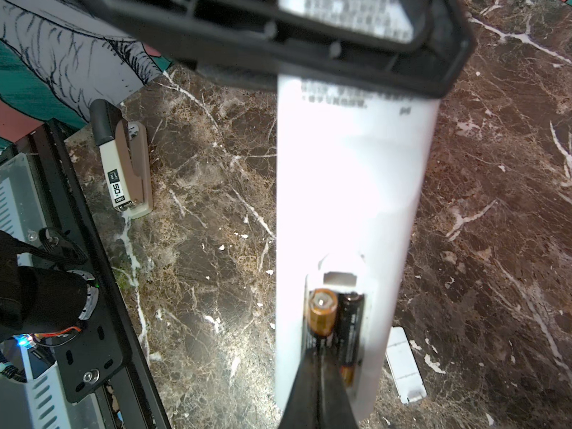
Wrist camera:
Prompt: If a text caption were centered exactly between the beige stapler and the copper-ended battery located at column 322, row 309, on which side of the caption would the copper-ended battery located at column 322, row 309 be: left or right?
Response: right

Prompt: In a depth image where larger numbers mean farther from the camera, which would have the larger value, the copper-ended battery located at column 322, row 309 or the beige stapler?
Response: the beige stapler

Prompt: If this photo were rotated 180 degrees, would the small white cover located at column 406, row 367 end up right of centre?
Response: no

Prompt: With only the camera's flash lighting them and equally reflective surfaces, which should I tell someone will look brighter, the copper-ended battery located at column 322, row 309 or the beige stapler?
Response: the copper-ended battery

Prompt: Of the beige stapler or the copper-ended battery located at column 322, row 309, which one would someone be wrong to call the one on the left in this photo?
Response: the copper-ended battery

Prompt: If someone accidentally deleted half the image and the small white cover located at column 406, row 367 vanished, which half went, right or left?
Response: right

